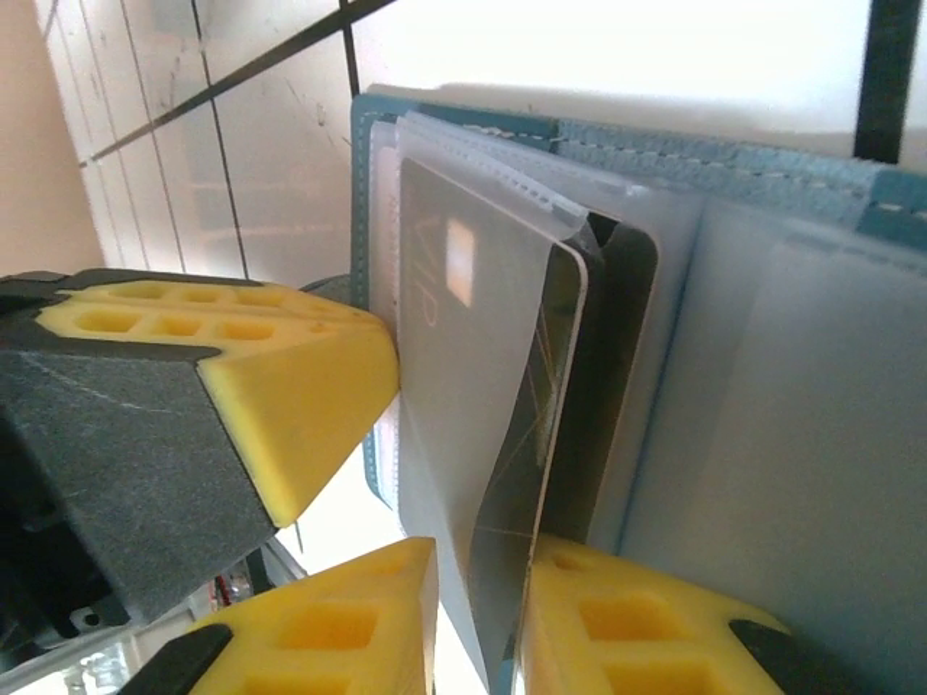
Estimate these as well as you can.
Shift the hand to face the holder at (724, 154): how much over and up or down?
0.027 m to the right, 0.064 m up
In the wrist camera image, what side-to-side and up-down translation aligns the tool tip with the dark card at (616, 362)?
0.018 m to the right, 0.038 m up
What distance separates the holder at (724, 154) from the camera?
Around 0.064 m
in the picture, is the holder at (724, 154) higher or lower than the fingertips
Higher
